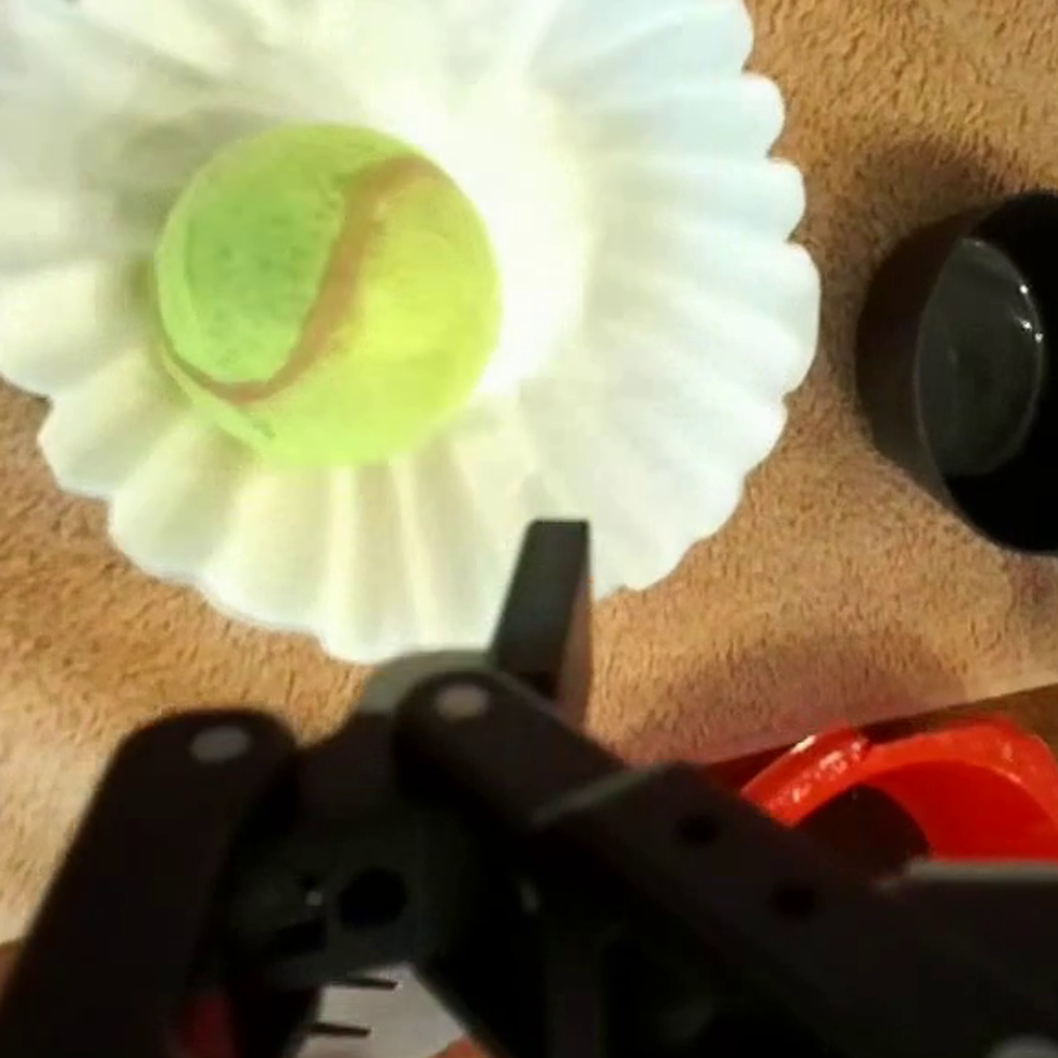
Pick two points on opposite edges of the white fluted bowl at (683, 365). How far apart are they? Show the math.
Physical size: about 14.9 cm
Opposite edges: (0, 375), (783, 114)
Apparent size = sqrt((783 - 0)^2 + (375 - 114)^2) = 825 px
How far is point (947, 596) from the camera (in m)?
0.381
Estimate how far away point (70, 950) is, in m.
0.086
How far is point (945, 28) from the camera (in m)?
0.345
